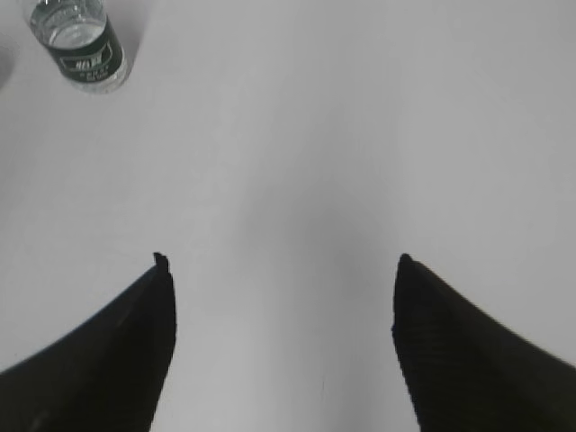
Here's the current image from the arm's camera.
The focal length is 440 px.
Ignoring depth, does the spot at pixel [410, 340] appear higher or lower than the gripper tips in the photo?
Lower
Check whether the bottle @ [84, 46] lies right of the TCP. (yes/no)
No
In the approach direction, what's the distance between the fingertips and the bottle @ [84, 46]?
12.0 inches
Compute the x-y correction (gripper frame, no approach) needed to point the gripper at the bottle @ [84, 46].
Left: 6.5 inches, up: 1.4 inches
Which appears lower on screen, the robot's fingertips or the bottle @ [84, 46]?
The robot's fingertips
